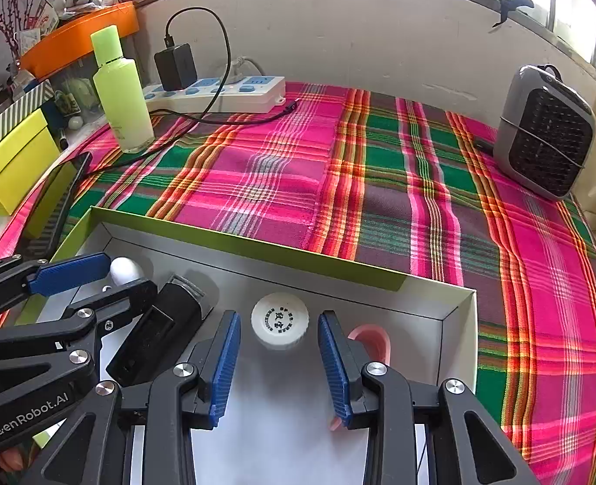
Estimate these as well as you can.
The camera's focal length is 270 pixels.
Which is closer to the camera if you compare the spot at pixel x=179, y=119 and the spot at pixel x=59, y=205?
A: the spot at pixel x=179, y=119
B: the spot at pixel x=59, y=205
B: the spot at pixel x=59, y=205
Looking at this photo, is the spot at pixel x=318, y=290 farther from the camera than the spot at pixel x=145, y=92?
A: Yes
B: No
B: No
Is the spot at pixel x=265, y=86 nearer than 10 cm to the camera or not?
A: No
B: Yes
A: No
How far from the camera would you say the spot at pixel x=74, y=230 is?
A: 8.9 cm
B: 13.6 cm
B: 13.6 cm
How far is the spot at pixel x=179, y=119 to the spot at pixel x=145, y=92?
A: 13.6 cm
B: 5.1 cm
C: 8.3 cm
D: 3.1 cm
A: 13.6 cm
What's the distance to the spot at pixel x=256, y=344 from the camera position?
A: 12.9 cm
B: 101.7 cm
C: 25.7 cm
D: 51.1 cm
A: 12.9 cm
Q: distance between the spot at pixel x=59, y=205 and the spot at pixel x=265, y=86?
A: 27.2 cm
B: 42.0 cm
A: 27.2 cm
